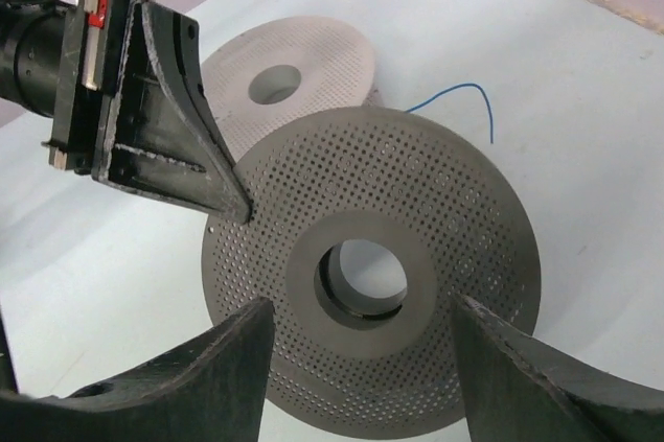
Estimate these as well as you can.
### To stretch a string straight from the camera to one object, which needs the longer string, the grey spool at 361,172 or the white perforated spool at 315,44?
the white perforated spool

### Coming at the white perforated spool at 315,44 from the side nearest the gripper: is that from the right or left in the image?
right

